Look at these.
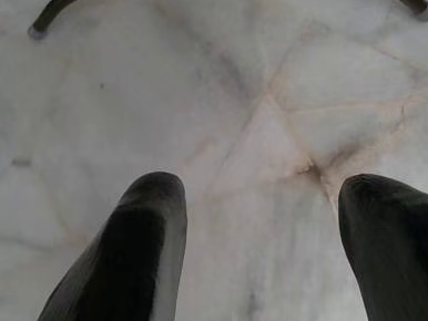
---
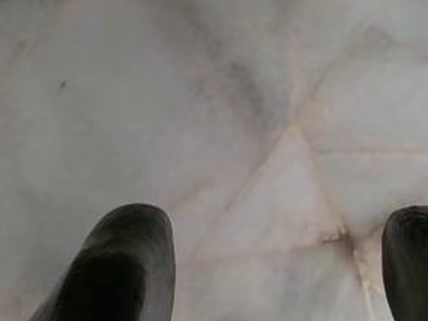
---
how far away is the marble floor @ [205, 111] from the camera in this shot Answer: 70.2 centimeters
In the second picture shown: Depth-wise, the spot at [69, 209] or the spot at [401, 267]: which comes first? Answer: The spot at [401, 267]
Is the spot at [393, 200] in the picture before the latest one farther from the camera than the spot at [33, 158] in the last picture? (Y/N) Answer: N
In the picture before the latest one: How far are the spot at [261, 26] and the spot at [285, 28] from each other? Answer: 3.8 centimeters
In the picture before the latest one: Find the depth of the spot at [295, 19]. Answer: 74.0 centimeters
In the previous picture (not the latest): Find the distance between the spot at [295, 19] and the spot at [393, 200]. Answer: 70.8 centimeters
